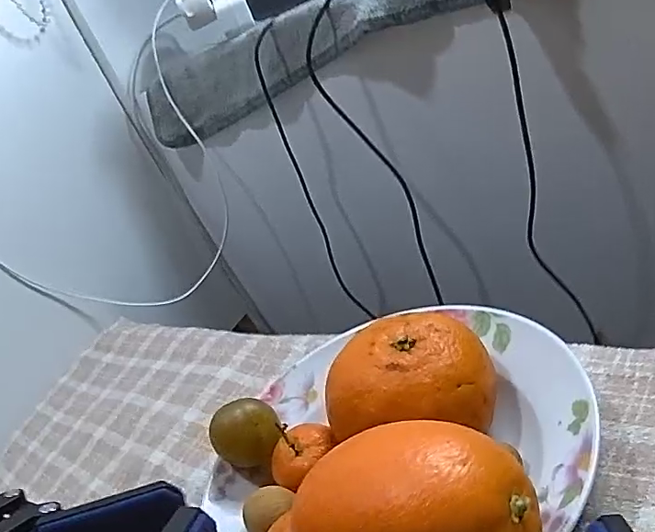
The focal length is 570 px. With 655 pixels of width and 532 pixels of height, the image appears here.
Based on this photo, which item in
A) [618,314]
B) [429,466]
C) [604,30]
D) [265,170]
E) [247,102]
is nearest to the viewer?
[429,466]

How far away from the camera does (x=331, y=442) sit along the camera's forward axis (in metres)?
0.238

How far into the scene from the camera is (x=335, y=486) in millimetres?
142

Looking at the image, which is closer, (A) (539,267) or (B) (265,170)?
(A) (539,267)

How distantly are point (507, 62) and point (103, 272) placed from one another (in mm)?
462

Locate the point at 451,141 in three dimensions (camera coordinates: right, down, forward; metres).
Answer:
(0.095, -0.101, 0.434)

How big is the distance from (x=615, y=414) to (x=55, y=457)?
42.0 cm

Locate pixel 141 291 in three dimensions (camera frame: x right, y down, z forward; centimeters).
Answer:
(-21.7, 2.4, 63.4)

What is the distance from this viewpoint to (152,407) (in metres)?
0.400

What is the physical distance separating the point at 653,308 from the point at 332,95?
0.322 m

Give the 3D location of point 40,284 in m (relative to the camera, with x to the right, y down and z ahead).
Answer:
(-0.301, 0.007, 0.541)

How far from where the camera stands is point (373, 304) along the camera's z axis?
2.010 feet

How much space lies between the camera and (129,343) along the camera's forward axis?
51.8cm

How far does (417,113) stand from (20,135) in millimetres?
405

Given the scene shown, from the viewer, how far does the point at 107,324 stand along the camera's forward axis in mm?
598

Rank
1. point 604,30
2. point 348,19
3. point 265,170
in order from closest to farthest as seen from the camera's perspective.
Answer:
point 604,30, point 348,19, point 265,170

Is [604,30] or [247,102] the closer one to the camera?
[604,30]

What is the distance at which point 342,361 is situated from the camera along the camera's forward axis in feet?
0.774

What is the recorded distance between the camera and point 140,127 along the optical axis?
0.630 m

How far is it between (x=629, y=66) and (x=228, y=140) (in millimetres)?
389

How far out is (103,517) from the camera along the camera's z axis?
16.0 centimetres

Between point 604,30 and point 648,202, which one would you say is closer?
point 604,30

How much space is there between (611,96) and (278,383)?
11.12 inches
